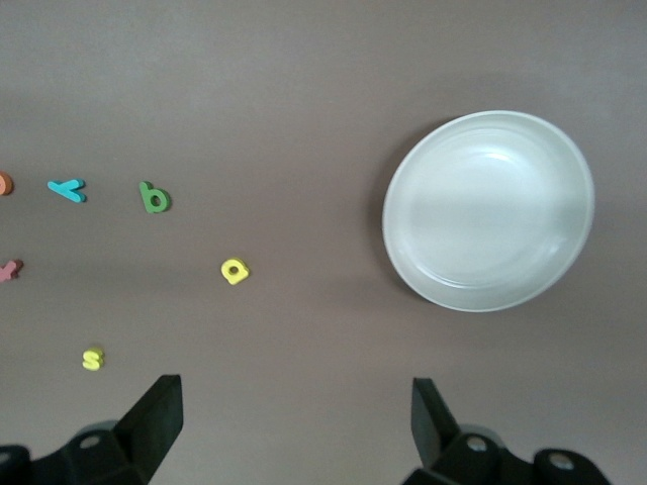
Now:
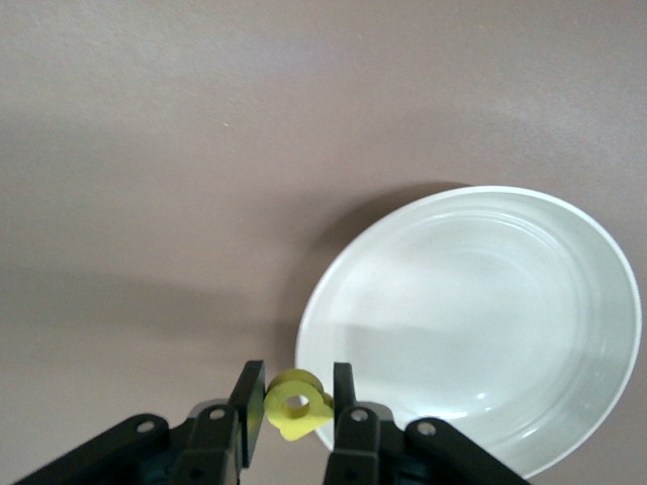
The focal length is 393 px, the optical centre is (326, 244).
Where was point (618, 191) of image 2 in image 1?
[568, 105]
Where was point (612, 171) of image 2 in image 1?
[562, 94]
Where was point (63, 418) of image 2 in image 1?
[252, 285]
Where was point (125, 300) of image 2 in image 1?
[283, 208]
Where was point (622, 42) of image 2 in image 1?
[555, 17]
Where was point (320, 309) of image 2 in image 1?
[395, 196]
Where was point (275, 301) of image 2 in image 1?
[367, 199]
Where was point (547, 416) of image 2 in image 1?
[543, 255]
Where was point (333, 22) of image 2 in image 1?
[385, 35]
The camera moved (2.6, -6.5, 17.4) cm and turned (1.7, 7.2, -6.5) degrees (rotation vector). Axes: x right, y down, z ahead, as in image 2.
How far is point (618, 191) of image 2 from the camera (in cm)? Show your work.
In image 1: (568, 105)
Lens distortion: small
Without the rotation = (568, 105) rotated by (-1.7, -7.2, 6.5) degrees = (515, 150)
Parallax in x = 515 - 618 = -103 px
Pixels from centre = 515 - 326 = 189 px
Depth = (focal length * move right - pixels from centre * move ahead) / parallax = (393 * 2.6 - 189 * 17.4) / (-103) = (1021.8 - 3288.6) / (-103) = -2266.8 / (-103) = 22.0 cm
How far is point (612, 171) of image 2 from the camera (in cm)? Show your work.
In image 1: (562, 94)
Lens distortion: small
Without the rotation = (562, 94) rotated by (-1.7, -7.2, 6.5) degrees = (511, 139)
Parallax in x = 511 - 612 = -101 px
Pixels from centre = 511 - 326 = 185 px
Depth = (focal length * move right - pixels from centre * move ahead) / parallax = (393 * 2.6 - 185 * 17.4) / (-101) = (1021.8 - 3219) / (-101) = -2197.2 / (-101) = 21.8 cm
